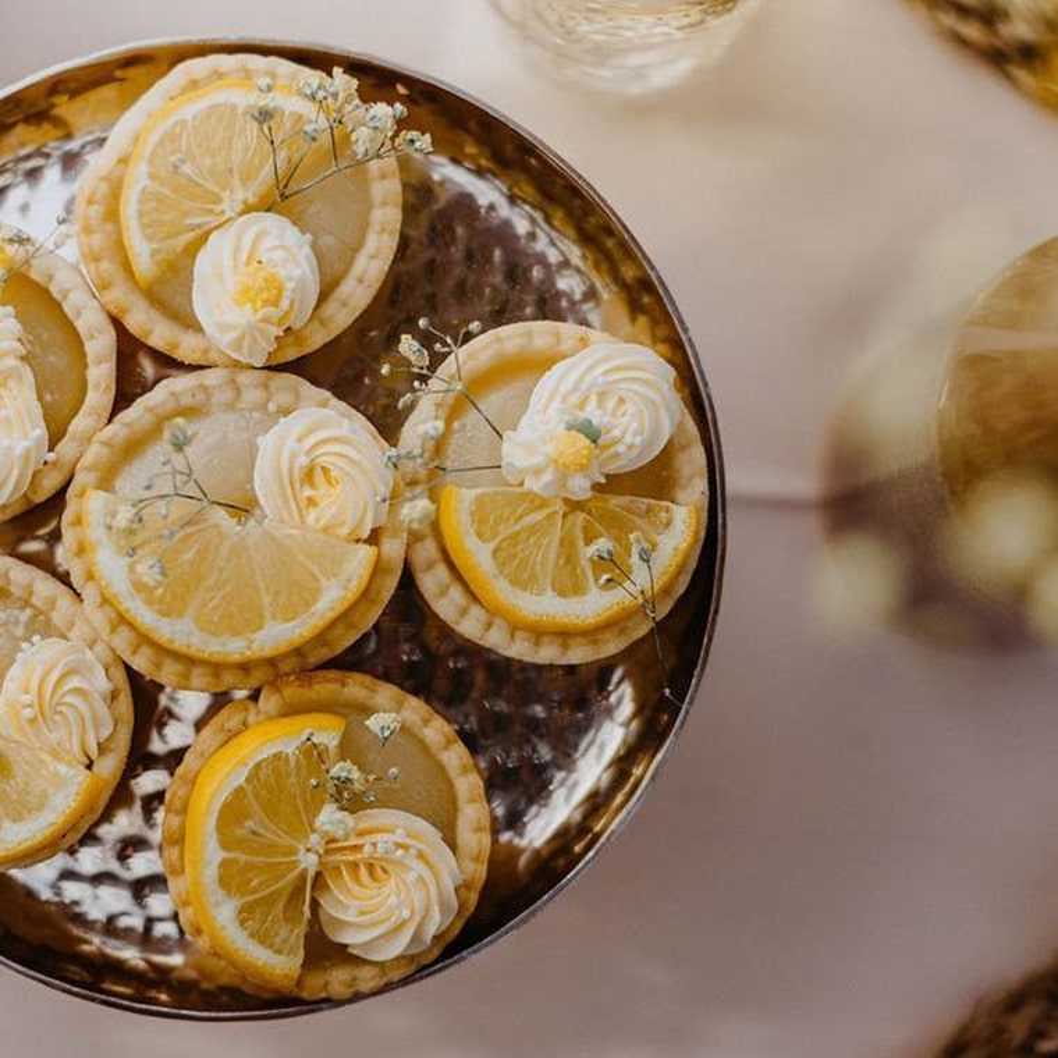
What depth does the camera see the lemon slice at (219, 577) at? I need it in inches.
18.4 inches.

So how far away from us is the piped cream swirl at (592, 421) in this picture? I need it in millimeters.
466 millimeters.

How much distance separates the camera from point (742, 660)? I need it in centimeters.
53.7 centimeters.

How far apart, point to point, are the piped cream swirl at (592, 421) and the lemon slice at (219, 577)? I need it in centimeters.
8.5 centimeters.

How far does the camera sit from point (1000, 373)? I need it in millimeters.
476 millimeters.

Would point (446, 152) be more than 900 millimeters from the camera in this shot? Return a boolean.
False

